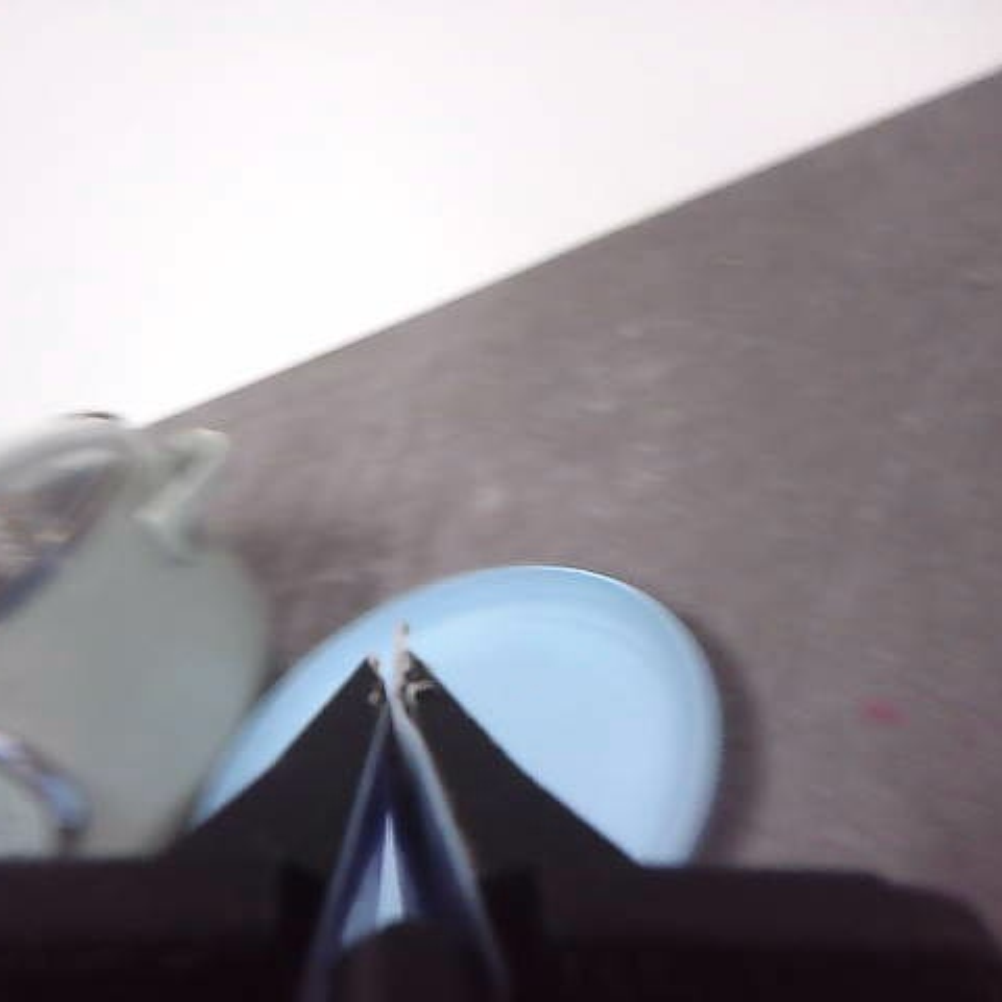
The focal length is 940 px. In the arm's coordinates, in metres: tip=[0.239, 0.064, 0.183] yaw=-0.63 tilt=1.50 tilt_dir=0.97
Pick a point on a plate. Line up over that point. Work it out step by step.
Plate: pixel (564, 700)
Where the gripper would land: below the image
Error right in the image ≈ 0.000 m
Error up in the image ≈ 0.177 m
Image right, in the arm's axes = (cos(yaw), sin(yaw)) = (cos(-0.63), sin(-0.63)) = (0.808, -0.589)
Image up, in the arm's axes = (-sin(yaw), cos(yaw)) = (0.589, 0.808)
Move = error right × image right + error up × image up = 0.000 × (0.808, -0.589) + 0.177 × (0.589, 0.808) = (0.104, 0.143) m
Target = tip + move = (0.239, 0.064) + (0.104, 0.143) = (0.343, 0.207) m
Distance to move = √(0.104² + 0.143²) = 0.177 m
Lined up to begin with (within 0.02 m)? 0.177 ≥ 0.02, so no
